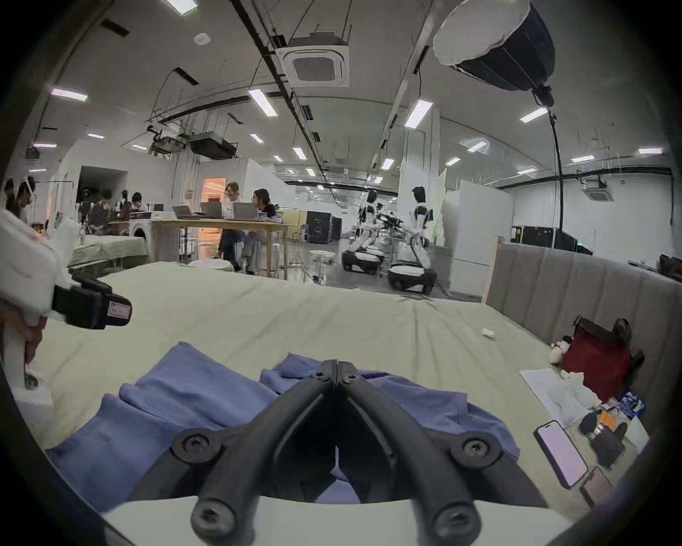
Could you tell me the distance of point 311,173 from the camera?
839.0cm

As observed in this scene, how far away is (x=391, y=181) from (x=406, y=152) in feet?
9.937

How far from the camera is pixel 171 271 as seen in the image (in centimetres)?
81.3

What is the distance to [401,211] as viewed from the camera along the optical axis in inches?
216.19

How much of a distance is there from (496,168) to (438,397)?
957.7 cm

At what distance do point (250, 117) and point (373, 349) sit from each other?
8894mm

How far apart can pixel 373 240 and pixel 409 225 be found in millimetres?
1225

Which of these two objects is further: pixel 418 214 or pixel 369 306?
pixel 418 214

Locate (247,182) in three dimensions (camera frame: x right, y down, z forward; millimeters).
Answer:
(-3273, -3190, 6153)

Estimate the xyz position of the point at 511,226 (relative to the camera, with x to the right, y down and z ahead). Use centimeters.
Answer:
(266.4, -73.6, 237.9)

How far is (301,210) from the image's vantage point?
7715 millimetres

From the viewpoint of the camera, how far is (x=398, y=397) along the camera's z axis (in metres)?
0.285

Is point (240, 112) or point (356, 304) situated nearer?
point (356, 304)

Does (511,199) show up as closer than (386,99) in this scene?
Yes

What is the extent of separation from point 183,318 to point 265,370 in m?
0.328

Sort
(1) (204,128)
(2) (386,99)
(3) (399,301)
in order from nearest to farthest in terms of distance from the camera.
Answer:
(3) (399,301) < (2) (386,99) < (1) (204,128)

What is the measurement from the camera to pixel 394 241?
3654 mm

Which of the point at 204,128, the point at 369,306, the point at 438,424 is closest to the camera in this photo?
the point at 438,424

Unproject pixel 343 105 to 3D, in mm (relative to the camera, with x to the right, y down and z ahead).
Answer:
(70, -5425, 5098)

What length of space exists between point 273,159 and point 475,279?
916.4cm

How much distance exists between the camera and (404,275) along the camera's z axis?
106.72 inches

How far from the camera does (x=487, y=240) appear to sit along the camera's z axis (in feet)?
8.254

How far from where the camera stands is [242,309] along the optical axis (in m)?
0.572
